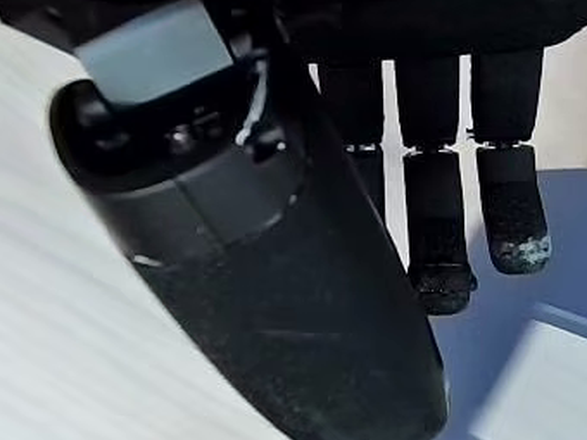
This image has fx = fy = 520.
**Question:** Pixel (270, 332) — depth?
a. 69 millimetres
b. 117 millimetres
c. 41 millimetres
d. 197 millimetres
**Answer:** a. 69 millimetres

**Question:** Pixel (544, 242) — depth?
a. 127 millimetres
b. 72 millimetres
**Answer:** a. 127 millimetres

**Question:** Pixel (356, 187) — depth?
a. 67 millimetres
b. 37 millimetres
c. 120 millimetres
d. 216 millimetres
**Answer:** a. 67 millimetres

